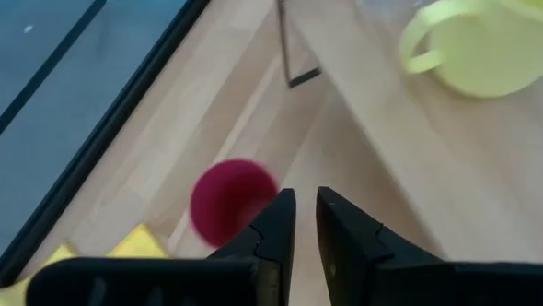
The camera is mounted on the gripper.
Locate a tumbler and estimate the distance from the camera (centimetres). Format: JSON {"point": [228, 200], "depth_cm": 30.8}
